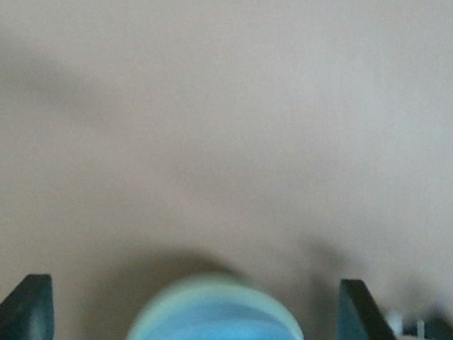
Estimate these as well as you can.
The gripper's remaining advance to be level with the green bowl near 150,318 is 0.135 meters.
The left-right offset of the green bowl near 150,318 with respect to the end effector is 0.038 meters to the left.
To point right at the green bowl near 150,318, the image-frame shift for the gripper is down.
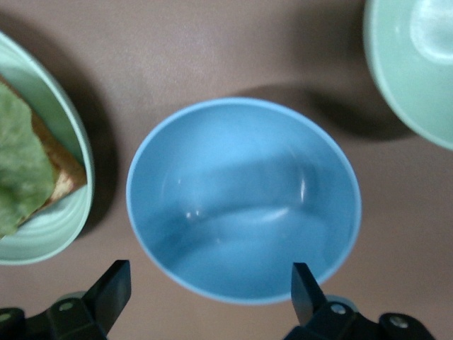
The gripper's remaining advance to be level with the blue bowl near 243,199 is 0.048 meters.
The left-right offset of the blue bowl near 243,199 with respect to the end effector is 0.022 meters to the right.
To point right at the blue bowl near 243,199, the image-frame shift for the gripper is up.
